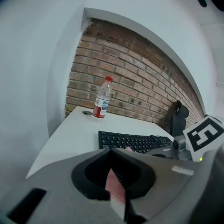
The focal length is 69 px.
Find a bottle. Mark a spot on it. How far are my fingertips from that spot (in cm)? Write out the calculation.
Where the fingertips would meet: pixel (113, 146), depth ≈ 11.0 cm
Bottle: pixel (102, 103), depth ≈ 30.0 cm
Ahead = object depth − fingertip depth = 30.0 − 11.0 = 19.0 cm
Right of the fingertips ≈ -3.7 cm
Down from the fingertips ≈ -10.4 cm
Total distance = √(ahead² + right² + down²) = √(19.0² + (-3.7)² + (-10.4)²) = 22.0 cm
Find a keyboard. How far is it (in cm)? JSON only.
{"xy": [134, 140], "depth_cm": 24.1}
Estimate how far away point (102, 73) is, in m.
0.435
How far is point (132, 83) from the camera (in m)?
0.494
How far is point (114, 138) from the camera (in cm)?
22.7
